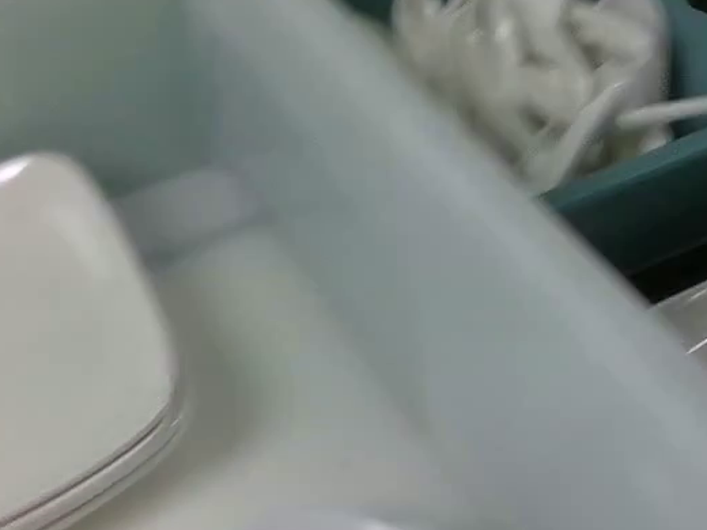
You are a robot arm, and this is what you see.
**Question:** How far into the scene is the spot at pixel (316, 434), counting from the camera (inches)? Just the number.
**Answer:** 22.8

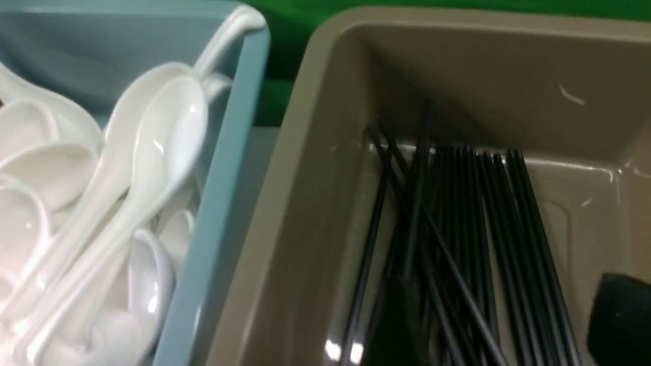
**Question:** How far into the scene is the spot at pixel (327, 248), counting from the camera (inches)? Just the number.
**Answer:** 10.2

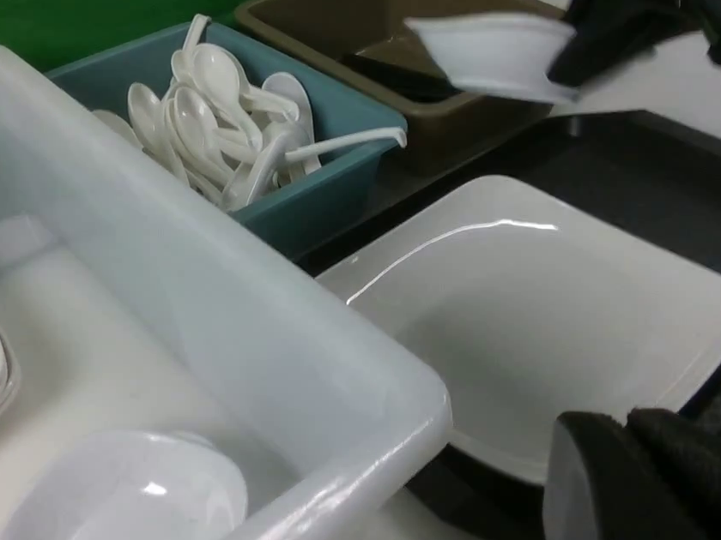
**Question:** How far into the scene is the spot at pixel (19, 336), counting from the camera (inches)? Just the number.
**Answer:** 22.0

